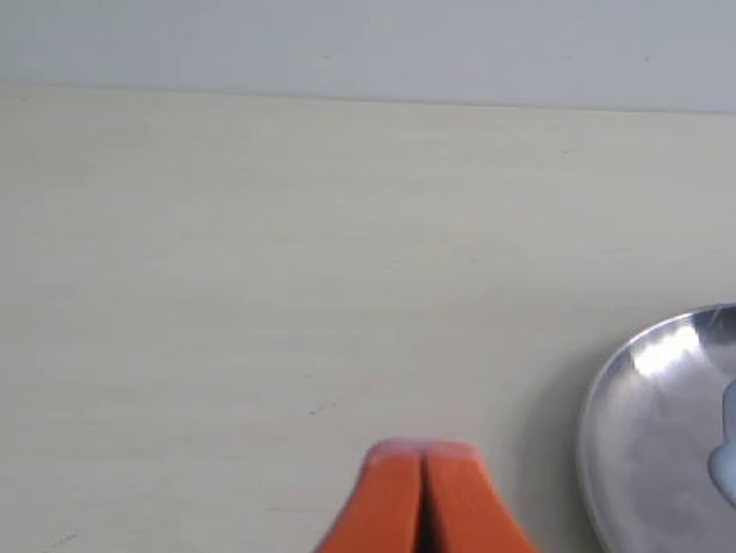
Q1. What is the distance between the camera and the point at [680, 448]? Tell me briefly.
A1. That's 34.9 centimetres.

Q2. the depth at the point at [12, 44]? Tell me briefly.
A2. It's 63.0 centimetres away.

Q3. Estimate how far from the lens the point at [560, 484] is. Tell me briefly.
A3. It's 33.6 centimetres away.

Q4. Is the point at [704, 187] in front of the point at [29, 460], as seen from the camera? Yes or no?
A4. No.

